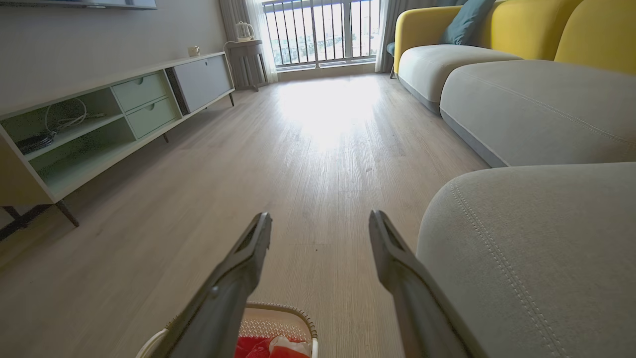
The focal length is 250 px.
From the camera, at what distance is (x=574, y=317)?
0.686 ft

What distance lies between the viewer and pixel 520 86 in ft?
2.833

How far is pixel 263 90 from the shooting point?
10.182ft

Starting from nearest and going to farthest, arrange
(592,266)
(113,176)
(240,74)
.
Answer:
1. (592,266)
2. (113,176)
3. (240,74)

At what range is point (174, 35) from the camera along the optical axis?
2181 millimetres

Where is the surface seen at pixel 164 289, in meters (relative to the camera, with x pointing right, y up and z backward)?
(-0.453, -0.330, -0.725)

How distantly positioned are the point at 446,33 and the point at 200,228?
2.553 meters

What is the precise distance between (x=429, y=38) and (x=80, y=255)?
2961 millimetres

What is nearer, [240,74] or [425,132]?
[425,132]

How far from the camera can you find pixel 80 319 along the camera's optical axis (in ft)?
2.180

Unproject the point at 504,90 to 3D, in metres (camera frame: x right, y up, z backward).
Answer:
(0.695, 0.326, -0.899)

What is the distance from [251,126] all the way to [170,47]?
42.61 inches

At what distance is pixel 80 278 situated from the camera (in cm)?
80.1

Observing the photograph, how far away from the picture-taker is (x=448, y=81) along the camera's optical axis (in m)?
1.360

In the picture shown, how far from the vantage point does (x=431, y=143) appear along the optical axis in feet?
4.283

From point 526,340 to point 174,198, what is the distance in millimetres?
1286

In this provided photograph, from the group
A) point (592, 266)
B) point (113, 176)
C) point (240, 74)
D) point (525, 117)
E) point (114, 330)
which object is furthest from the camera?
point (240, 74)

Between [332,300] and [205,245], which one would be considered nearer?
[332,300]

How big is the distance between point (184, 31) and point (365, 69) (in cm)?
222.0

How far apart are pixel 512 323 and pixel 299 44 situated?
3887 millimetres

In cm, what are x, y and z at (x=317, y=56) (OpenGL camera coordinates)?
(0.2, 176.5, -356.6)

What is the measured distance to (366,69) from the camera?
3396 mm

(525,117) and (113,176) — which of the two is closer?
(525,117)
